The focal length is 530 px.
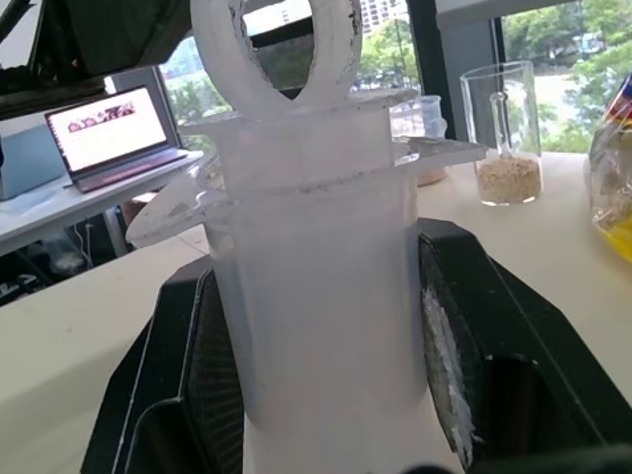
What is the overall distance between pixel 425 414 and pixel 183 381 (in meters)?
0.047

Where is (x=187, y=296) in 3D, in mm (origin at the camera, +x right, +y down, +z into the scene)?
(-19, 9, 78)

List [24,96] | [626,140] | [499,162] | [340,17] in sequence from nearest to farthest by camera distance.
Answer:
[340,17] → [24,96] → [626,140] → [499,162]

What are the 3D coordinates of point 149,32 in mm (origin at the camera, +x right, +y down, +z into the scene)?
(-35, -43, 108)

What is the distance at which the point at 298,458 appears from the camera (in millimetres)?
87

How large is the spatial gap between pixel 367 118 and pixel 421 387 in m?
0.046

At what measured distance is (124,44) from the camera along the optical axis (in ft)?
0.373

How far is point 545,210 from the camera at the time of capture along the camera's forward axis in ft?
1.464

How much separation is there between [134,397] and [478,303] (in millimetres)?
44

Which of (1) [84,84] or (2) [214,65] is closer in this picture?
(2) [214,65]

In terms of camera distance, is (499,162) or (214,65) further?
(499,162)

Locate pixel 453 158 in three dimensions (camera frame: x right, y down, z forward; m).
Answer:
(0.022, -0.012, 0.085)

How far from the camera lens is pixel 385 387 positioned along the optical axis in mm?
86

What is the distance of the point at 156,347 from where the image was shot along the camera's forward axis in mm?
68

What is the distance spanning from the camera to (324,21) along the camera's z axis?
0.071 m

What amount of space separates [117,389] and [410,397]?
4.8 centimetres

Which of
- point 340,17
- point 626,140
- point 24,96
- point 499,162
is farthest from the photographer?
point 499,162

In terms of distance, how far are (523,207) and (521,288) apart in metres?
0.419

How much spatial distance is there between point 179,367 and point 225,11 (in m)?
0.046

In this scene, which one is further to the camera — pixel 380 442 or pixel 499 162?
pixel 499 162

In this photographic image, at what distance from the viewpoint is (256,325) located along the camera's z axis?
7.8 centimetres

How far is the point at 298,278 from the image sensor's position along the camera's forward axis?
0.248ft

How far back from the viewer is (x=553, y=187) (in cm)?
49.4
